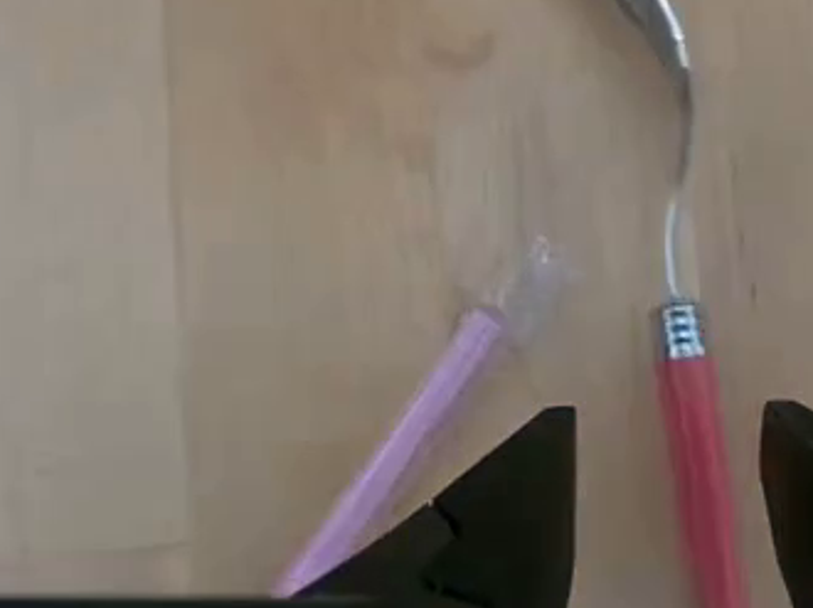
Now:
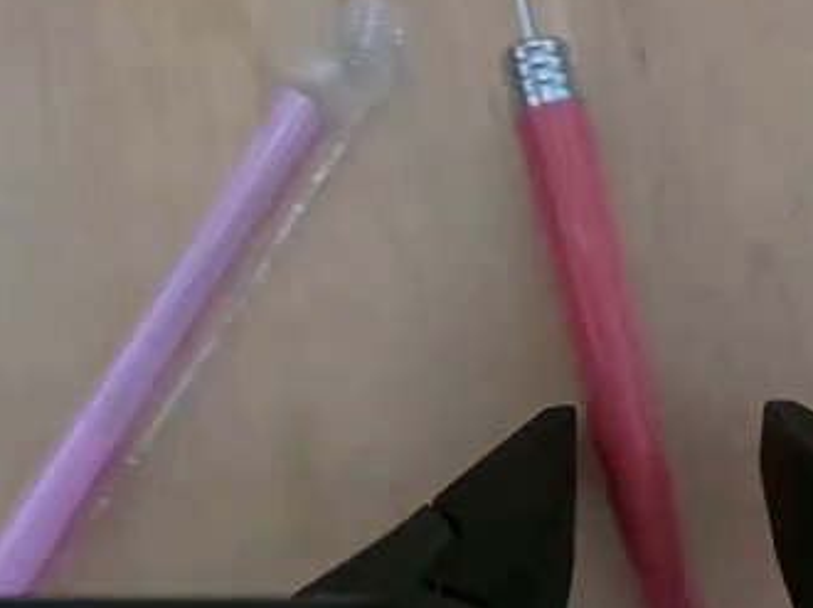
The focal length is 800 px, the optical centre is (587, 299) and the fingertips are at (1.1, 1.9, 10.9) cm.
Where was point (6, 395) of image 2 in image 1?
[236, 520]
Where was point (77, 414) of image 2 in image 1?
[298, 547]
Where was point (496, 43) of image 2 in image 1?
[645, 299]
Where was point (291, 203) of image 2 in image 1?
[472, 395]
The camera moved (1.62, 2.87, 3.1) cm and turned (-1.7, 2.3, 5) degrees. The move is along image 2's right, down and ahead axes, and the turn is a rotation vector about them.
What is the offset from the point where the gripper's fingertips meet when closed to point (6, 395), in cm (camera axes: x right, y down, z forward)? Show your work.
Same point in image 1: (236, 520)
Lens distortion: small
Corrected for the turn = (236, 520) rotated by (1.7, -2.3, -5) degrees = (220, 530)
Shift in x = 220 - 6 = 214 px
Pixels from centre = 220 - 587 = -367 px
Depth = (focal length * move right - pixels from centre * move ahead) / shift = (800 * 1.62 - (-367) * 3.1) / 214 = (1296 - (-1137.7)) / 214 = 2433.7 / 214 = 11.4 cm
Right of the camera = (x - centre x) * depth / focal length = (6 - 587) * 11.4 / 800 = -8.3 cm
Down from the camera = (y - centre y) * depth / focal length = (395 - 299) * 11.4 / 800 = 1.4 cm
Offset = (right, down, depth) - fingertips = (-8.3, 1.4, 11.4) - (1.1, 1.9, 10.9) = (-9.4, -0.5, 0.5) cm
Between the fingers? no
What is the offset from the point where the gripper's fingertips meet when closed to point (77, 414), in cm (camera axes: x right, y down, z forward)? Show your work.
Same point in image 1: (298, 547)
Lens distortion: small
Corrected for the turn = (298, 547) rotated by (1.7, -2.3, -5) degrees = (286, 550)
Shift in x = 286 - 77 = 209 px
Pixels from centre = 286 - 587 = -301 px
Depth = (focal length * move right - pixels from centre * move ahead) / shift = (800 * 1.62 - (-301) * 3.1) / 209 = (1296 - (-933.1)) / 209 = 2229.1 / 209 = 10.7 cm
Right of the camera = (x - centre x) * depth / focal length = (77 - 587) * 10.7 / 800 = -6.8 cm
Down from the camera = (y - centre y) * depth / focal length = (414 - 299) * 10.7 / 800 = 1.5 cm
Offset = (right, down, depth) - fingertips = (-6.8, 1.5, 10.7) - (1.1, 1.9, 10.9) = (-7.9, -0.4, -0.2) cm
Between the fingers? no
